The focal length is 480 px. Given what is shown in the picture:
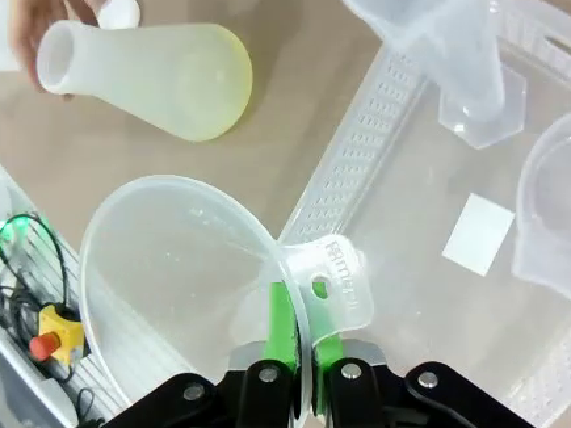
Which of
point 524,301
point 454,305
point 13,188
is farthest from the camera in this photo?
point 13,188

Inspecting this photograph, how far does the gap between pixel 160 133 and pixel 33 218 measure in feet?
1.556

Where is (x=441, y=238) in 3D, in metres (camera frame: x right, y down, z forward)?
(0.114, 0.018, 0.336)

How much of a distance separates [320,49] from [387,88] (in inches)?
3.77

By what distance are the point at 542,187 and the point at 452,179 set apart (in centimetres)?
6.7

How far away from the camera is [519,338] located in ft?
1.028

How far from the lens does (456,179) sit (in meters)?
0.327

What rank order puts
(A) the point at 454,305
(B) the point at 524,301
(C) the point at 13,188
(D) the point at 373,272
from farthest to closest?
1. (C) the point at 13,188
2. (D) the point at 373,272
3. (A) the point at 454,305
4. (B) the point at 524,301

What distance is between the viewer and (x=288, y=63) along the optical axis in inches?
14.93

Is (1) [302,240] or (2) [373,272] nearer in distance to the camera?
(1) [302,240]

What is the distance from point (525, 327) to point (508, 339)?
16mm

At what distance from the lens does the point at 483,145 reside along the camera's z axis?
31.5cm

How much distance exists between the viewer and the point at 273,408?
91 mm

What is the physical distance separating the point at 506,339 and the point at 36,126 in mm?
573

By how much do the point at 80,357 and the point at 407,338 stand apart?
603 millimetres

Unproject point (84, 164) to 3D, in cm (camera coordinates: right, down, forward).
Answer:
(-22.8, -5.4, 50.6)

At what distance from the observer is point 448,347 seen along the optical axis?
34.0 centimetres

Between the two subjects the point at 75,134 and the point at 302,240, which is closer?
the point at 302,240

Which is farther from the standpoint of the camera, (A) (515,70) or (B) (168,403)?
(A) (515,70)

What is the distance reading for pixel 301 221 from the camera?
310 mm

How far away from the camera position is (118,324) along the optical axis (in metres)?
0.175

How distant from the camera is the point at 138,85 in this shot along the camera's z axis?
304 millimetres

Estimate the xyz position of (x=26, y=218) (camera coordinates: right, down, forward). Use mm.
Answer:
(-475, 12, 787)
